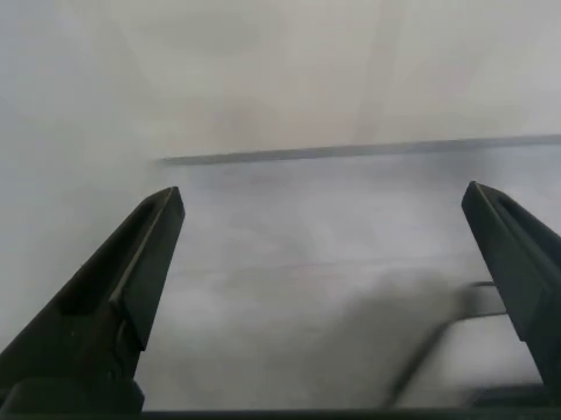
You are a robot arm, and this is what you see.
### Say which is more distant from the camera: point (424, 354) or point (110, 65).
point (424, 354)

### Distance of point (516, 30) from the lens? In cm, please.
~49.5 centimetres

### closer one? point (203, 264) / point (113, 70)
point (113, 70)

